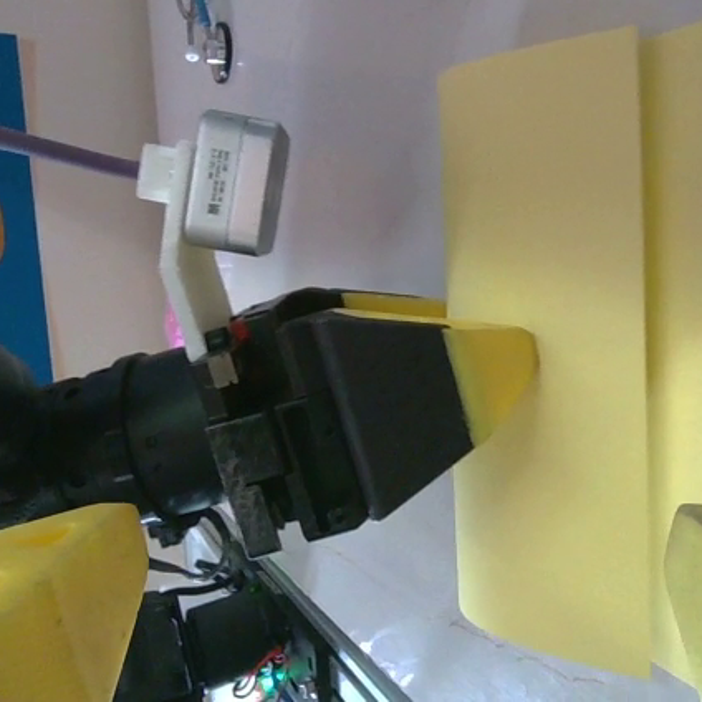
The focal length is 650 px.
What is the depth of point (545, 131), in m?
0.22
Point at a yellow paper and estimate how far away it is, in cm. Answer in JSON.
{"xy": [583, 297], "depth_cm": 20.7}
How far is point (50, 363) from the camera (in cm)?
70.0
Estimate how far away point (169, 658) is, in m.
0.46
